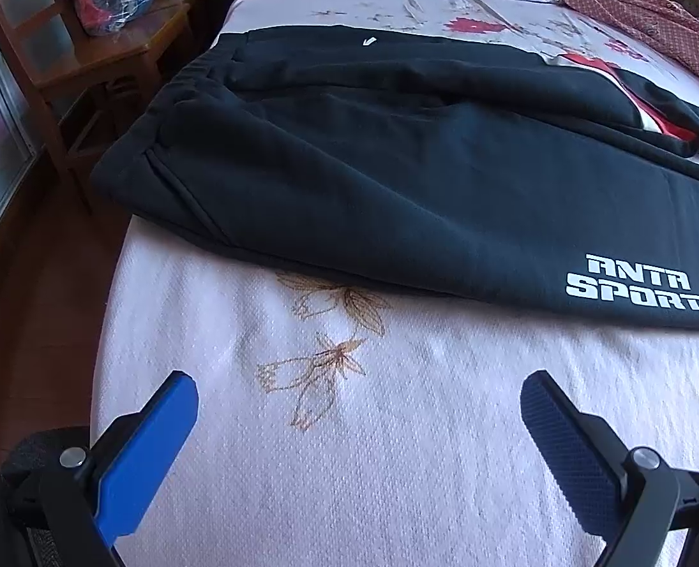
The depth of the wooden chair at pixel (x=59, y=50) is 0.722 metres.
From where the picture was taken, the waistband at pixel (x=186, y=95) is about 0.266 metres away.
Seen from the camera, the spot at (x=336, y=176) lies at a depth of 0.212 metres.
Comparing the spot at (x=532, y=11) with the spot at (x=633, y=55), the object at greater depth is the spot at (x=532, y=11).
The camera is separated from the spot at (x=426, y=376) by 0.175 metres.
The 3D distance between the wooden chair at pixel (x=59, y=50) and the spot at (x=130, y=525) comes to 1.227 metres.
A string stretched from the spot at (x=595, y=244) to the waistband at pixel (x=186, y=95) would measure 0.316 metres.
